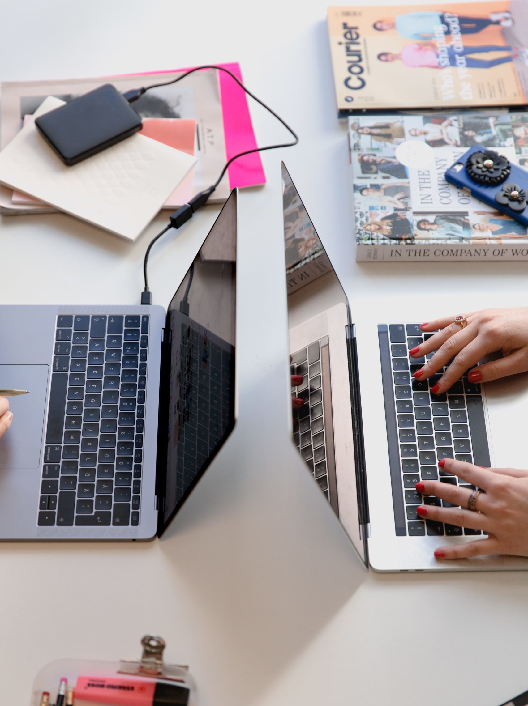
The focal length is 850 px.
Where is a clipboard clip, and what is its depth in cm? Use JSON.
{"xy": [154, 662], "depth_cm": 78.0}
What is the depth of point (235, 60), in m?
1.194
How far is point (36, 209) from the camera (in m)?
1.072
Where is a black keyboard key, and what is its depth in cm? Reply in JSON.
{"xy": [56, 408], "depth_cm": 94.5}
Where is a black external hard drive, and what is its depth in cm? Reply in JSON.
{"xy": [88, 124], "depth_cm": 110.7}
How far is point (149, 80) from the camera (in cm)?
115.8
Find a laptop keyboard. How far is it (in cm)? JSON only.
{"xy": [96, 422], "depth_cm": 94.0}
